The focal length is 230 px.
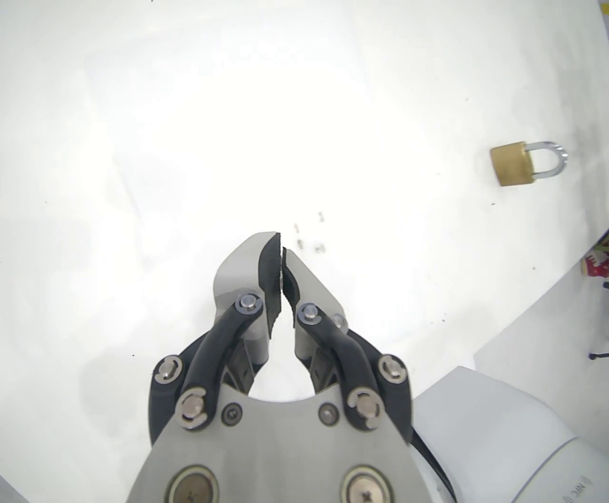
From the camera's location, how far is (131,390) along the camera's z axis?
16.8 centimetres

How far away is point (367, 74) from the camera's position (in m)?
0.187

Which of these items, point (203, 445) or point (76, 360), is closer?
point (203, 445)

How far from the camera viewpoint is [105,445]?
6.60 inches

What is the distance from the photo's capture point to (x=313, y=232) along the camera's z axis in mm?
191

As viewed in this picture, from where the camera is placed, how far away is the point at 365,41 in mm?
183

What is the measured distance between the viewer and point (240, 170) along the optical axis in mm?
169

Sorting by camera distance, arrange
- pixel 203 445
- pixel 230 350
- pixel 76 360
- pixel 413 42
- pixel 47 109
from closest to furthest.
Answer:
pixel 203 445, pixel 230 350, pixel 47 109, pixel 76 360, pixel 413 42

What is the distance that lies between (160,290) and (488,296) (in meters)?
0.352

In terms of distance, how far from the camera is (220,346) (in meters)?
0.076

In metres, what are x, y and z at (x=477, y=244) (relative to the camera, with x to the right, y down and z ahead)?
(0.215, -0.011, 0.248)

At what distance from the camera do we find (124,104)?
14.3 cm

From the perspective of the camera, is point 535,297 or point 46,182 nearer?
point 46,182

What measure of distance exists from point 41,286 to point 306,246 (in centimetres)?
19.2

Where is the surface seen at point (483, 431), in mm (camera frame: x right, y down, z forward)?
(264, 238, 280)

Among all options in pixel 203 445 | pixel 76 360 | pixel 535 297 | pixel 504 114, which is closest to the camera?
pixel 203 445

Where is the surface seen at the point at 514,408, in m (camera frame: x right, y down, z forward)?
(0.318, 0.216, 0.287)

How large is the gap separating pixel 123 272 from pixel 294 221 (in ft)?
0.428

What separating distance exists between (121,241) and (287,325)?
14.0 centimetres

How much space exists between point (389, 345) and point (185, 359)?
0.702ft

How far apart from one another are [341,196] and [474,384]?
39.0 centimetres

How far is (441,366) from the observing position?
0.258m

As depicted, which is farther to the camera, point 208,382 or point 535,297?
point 535,297
